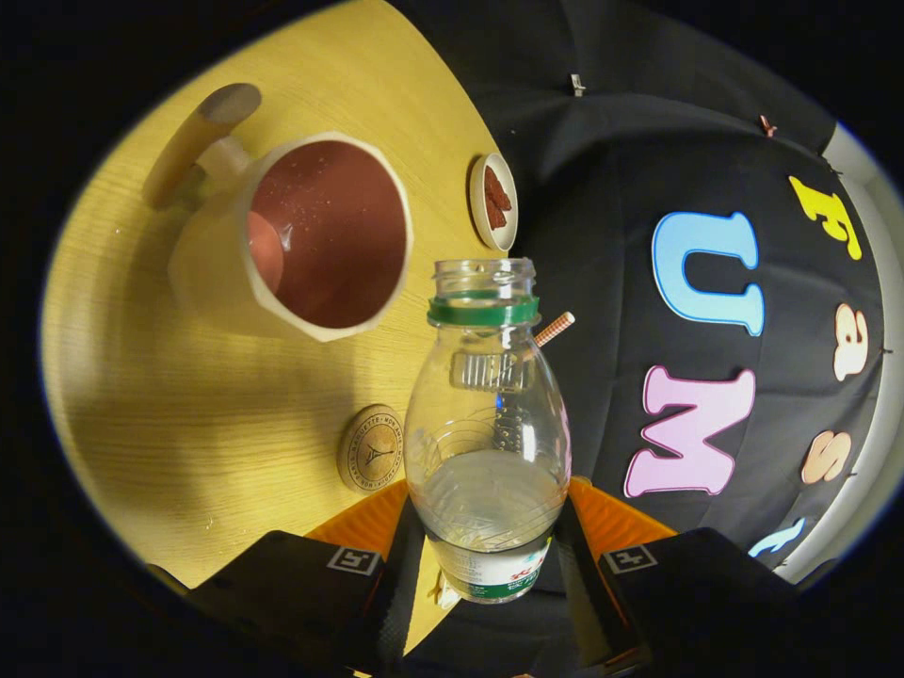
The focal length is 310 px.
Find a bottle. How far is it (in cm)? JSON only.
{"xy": [486, 422], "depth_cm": 9.0}
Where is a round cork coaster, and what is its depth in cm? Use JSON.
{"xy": [373, 448], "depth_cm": 23.9}
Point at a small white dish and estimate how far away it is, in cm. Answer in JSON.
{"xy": [503, 243], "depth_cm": 55.1}
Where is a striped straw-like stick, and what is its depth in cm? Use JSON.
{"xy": [556, 326], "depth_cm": 31.8}
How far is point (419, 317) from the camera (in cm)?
34.4
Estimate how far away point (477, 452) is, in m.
0.091
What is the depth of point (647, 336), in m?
0.588
